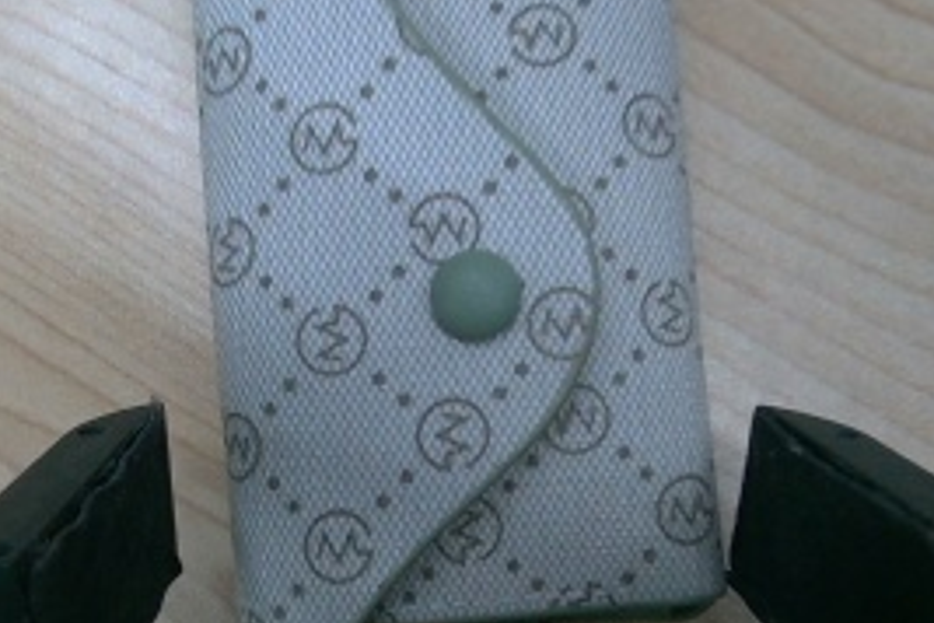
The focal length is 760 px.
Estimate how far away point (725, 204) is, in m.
0.113
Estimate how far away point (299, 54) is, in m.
0.092
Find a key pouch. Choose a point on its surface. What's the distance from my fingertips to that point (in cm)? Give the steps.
Where the fingertips would meet: pixel (450, 442), depth ≈ 11.2 cm
Key pouch: pixel (449, 201), depth ≈ 8.9 cm
Ahead = object depth − fingertip depth = 8.9 − 11.2 = -2.3 cm
Right of the fingertips ≈ -0.2 cm
Down from the fingertips ≈ -3.0 cm
Total distance = √(ahead² + right² + down²) = √((-2.3)² + (-0.2)² + (-3.0)²) = 3.8 cm
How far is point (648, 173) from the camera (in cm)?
9.5
